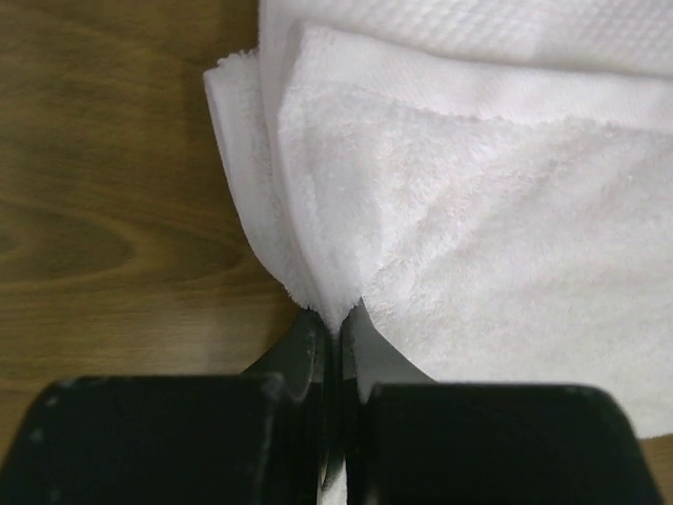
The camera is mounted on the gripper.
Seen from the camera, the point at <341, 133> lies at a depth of 13.4 centimetres.
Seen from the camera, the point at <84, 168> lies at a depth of 12.3 centimetres.
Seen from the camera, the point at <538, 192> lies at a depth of 16.0 centimetres.
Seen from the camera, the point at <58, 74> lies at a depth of 11.3 centimetres.
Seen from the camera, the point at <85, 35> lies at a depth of 11.2 centimetres.
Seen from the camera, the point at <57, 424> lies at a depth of 3.2 centimetres.
